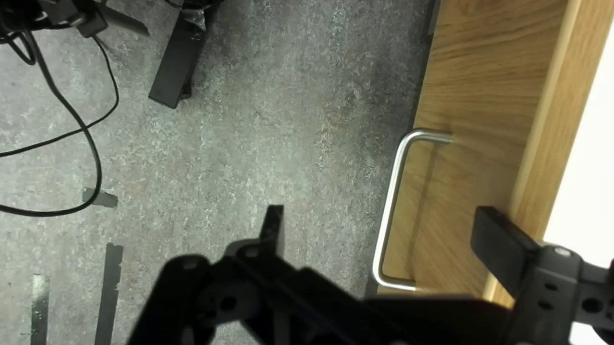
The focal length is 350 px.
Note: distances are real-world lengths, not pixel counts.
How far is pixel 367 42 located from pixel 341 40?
7.0cm

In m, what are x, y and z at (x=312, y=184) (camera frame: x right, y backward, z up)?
(0.010, -1.014, -0.034)

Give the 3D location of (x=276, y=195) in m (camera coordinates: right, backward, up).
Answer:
(-0.092, -1.020, -0.066)

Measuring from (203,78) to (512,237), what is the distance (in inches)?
36.89

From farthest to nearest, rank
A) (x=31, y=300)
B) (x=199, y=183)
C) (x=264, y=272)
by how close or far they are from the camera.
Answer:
(x=31, y=300), (x=199, y=183), (x=264, y=272)

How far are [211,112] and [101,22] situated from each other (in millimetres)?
682

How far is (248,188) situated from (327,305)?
0.948 m

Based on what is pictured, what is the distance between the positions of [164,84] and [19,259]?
72.9 cm

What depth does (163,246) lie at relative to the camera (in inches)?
41.57

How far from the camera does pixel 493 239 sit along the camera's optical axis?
14.0cm

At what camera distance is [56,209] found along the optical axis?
3.400 ft

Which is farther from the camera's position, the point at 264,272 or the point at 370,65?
the point at 370,65

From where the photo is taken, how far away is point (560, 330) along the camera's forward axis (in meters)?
0.075

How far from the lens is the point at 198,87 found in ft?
3.130

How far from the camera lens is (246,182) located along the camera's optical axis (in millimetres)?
1012

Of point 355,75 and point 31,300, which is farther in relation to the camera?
point 31,300

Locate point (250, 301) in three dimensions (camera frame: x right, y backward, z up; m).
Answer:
(-0.019, -0.116, -0.043)

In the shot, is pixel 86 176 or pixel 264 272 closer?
pixel 264 272

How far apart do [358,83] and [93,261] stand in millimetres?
944

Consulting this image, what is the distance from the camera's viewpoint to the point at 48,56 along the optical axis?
92.4 centimetres

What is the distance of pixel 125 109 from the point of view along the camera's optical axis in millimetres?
968

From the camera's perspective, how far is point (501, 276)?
135mm

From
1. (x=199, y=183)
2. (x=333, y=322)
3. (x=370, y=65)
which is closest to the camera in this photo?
(x=333, y=322)
